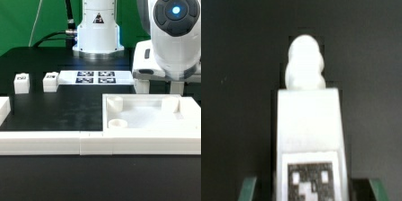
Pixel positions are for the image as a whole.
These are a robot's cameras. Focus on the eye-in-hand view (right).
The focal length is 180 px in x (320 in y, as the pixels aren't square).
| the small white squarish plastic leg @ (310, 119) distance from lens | 8 cm. |
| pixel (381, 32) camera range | 15 cm. |
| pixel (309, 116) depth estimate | 8 cm. |
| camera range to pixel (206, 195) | 10 cm. |
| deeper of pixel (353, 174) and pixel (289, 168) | Pixel (353, 174). |
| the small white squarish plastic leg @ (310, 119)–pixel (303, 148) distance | 1 cm. |
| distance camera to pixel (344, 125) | 12 cm. |
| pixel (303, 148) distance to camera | 7 cm. |
